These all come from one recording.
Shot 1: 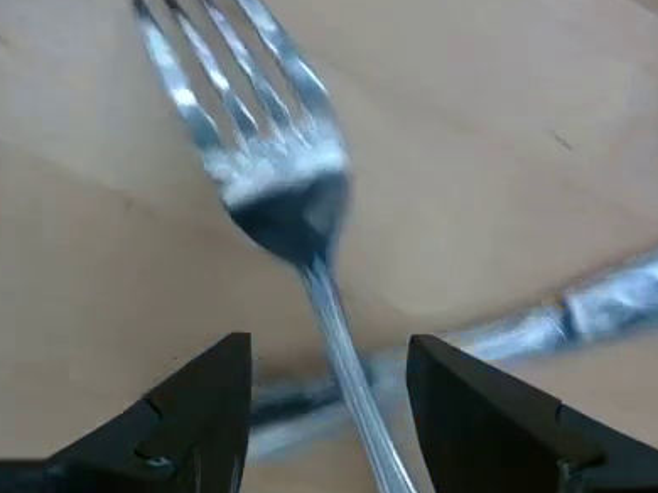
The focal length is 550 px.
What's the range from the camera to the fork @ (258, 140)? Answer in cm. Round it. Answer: 12 cm.
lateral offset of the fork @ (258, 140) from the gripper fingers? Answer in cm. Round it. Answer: 1 cm left.
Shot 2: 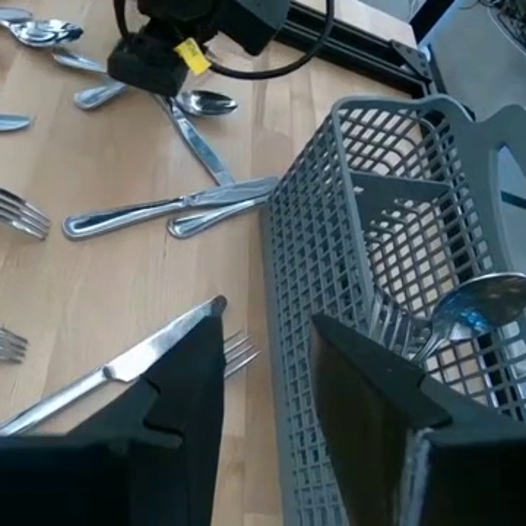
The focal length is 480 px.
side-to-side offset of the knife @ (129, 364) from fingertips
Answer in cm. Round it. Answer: 7 cm left.
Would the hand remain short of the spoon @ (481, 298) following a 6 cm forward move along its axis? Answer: Yes.
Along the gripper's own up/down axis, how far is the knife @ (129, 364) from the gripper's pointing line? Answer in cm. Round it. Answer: 13 cm down.
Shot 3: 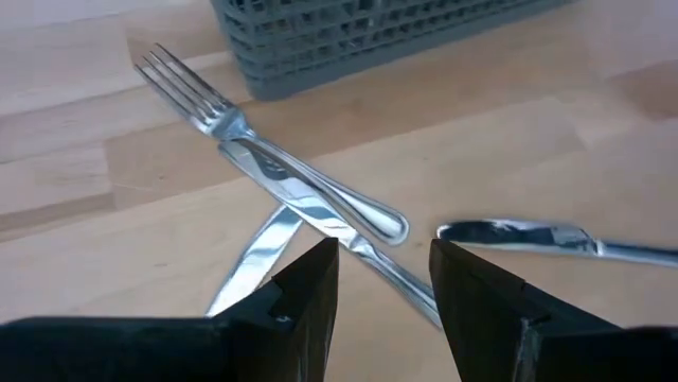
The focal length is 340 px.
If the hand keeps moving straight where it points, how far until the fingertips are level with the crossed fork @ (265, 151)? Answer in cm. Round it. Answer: 12 cm.
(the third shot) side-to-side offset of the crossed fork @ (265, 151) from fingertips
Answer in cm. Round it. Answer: 6 cm left.
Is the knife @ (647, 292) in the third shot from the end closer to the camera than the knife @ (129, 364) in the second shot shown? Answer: Yes.
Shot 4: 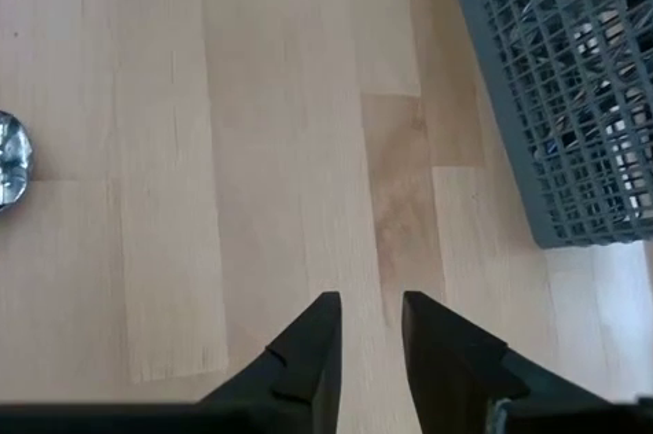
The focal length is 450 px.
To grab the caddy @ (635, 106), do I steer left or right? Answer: Right.
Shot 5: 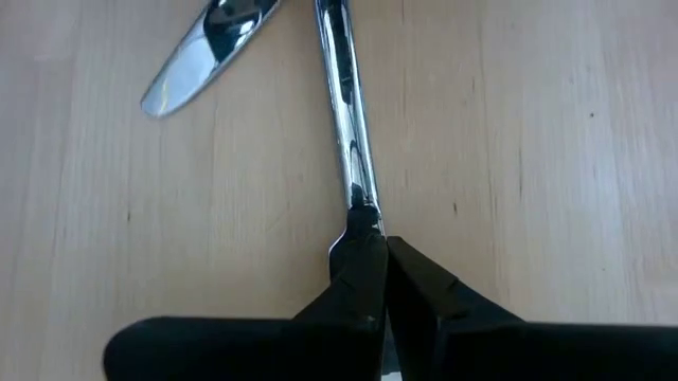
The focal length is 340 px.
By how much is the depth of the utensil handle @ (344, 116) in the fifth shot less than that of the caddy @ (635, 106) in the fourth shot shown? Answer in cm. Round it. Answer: 16 cm.
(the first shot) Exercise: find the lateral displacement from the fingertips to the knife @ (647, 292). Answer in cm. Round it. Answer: 9 cm right.
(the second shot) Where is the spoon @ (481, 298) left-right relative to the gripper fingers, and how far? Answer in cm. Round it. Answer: 14 cm right.
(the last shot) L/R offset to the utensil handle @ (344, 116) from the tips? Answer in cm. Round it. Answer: 1 cm left.
